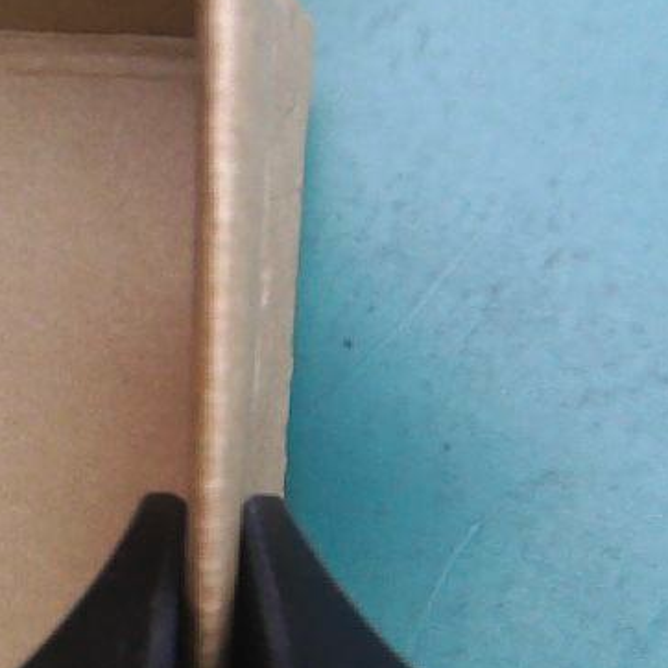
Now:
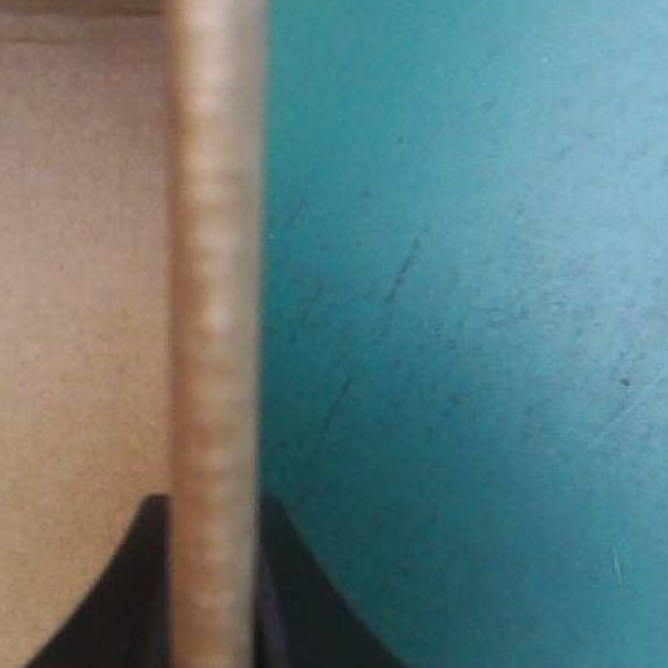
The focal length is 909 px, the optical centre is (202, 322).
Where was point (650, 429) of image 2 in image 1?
[373, 406]
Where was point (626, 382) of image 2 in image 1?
[347, 341]
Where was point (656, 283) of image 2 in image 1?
[394, 200]
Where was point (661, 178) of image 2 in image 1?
[412, 43]
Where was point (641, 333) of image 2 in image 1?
[370, 271]
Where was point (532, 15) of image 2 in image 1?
out of view
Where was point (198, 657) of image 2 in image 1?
moved
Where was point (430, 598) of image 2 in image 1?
hidden
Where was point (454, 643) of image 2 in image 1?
out of view
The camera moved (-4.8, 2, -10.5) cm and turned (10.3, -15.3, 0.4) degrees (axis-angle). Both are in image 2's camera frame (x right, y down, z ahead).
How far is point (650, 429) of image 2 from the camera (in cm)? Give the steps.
In image 1: (373, 406)
Lens distortion: small
With the camera's turn undone = (373, 406) rotated by (-10.3, 15.3, -0.4) degrees = (658, 591)
Parallax in y = 591 - 429 = 162 px
Pixels from centre = 591 - 322 = 269 px
Depth = (focal length * move down - pixels from centre * move ahead) / parallax = (909 * 2 - 269 * (-10.5)) / 162 = (1818 - (-2824.5)) / 162 = 4642.5 / 162 = 28.7 cm
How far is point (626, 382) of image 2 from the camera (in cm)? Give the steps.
In image 1: (347, 341)
Lens distortion: small
With the camera's turn undone = (347, 341) rotated by (-10.3, 15.3, -0.4) degrees = (621, 515)
Parallax in y = 515 - 382 = 133 px
Pixels from centre = 515 - 322 = 193 px
Depth = (focal length * move down - pixels from centre * move ahead) / parallax = (909 * 2 - 193 * (-10.5)) / 133 = (1818 - (-2026.5)) / 133 = 3844.5 / 133 = 28.9 cm
